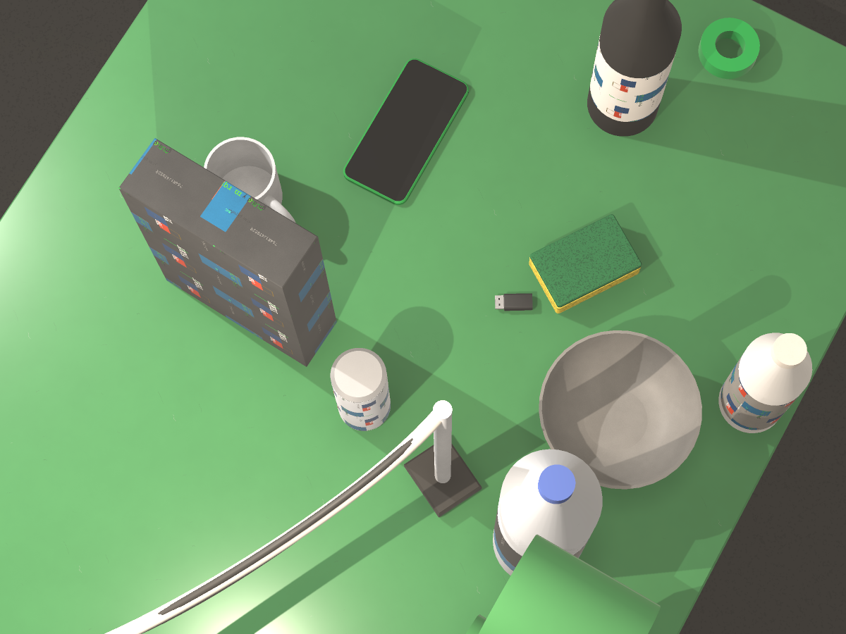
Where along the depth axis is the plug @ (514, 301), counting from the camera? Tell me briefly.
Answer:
I'd say 1.8 m.
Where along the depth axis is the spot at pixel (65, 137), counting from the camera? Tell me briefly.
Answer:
I'd say 1.8 m.
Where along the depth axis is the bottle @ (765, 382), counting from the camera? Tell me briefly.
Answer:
I'd say 1.6 m.
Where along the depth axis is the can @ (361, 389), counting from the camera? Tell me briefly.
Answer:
I'd say 1.6 m.
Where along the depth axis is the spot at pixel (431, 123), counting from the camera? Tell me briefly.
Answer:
I'd say 1.8 m.
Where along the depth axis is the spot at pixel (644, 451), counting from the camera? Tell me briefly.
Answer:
I'd say 1.7 m.
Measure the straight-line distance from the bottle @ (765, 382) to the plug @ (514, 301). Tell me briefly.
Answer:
They're about 0.3 m apart.
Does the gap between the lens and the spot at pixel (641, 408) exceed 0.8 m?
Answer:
Yes
